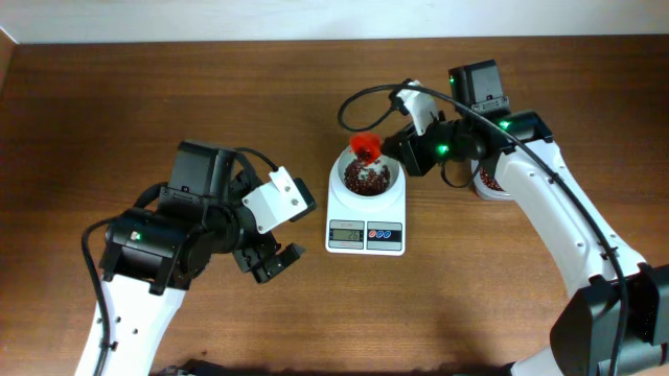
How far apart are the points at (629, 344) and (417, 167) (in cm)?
33.9
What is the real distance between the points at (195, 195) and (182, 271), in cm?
7.9
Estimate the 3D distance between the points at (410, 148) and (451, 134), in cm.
6.0
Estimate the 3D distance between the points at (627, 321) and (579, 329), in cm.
6.6
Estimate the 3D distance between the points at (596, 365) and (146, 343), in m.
0.408
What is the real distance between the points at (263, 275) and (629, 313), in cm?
40.6
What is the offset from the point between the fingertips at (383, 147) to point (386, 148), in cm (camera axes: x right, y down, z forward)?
0.4, 0.3, -1.3
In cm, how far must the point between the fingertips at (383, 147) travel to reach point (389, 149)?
1.6
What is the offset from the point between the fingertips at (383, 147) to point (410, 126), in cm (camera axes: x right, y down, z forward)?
3.3, -2.5, -7.4
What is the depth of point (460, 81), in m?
0.625
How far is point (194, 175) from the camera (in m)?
0.481
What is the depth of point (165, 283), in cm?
41.8
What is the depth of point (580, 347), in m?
0.444
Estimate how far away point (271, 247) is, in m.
0.578
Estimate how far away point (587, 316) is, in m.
0.418
